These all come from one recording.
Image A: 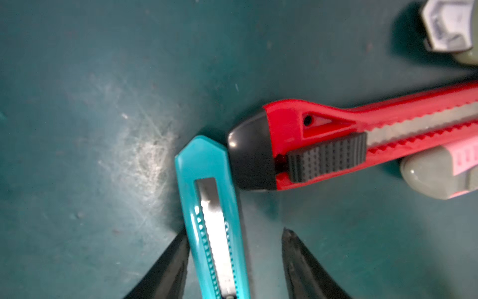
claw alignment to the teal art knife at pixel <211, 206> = Left: 1.2 cm, up: 2.7 cm.
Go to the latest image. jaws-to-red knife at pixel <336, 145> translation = Right: 3.9 cm, up: 5.9 cm, back: 0.3 cm.
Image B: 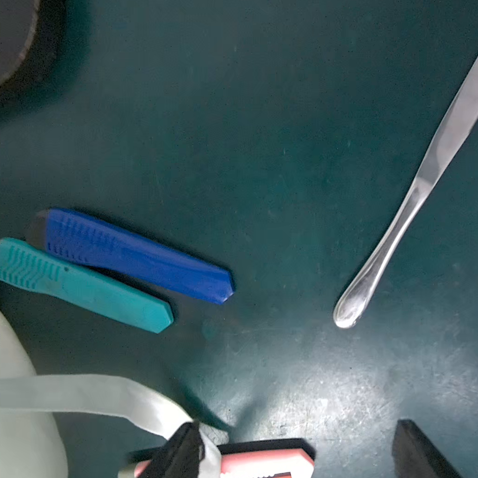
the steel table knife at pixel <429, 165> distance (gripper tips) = 16.5 cm.
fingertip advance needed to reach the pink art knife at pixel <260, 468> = 8.5 cm.
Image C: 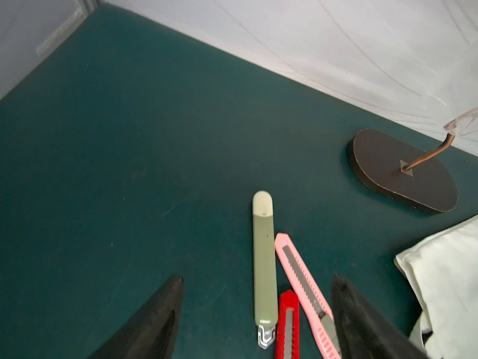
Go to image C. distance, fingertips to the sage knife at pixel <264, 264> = 15.6 cm.
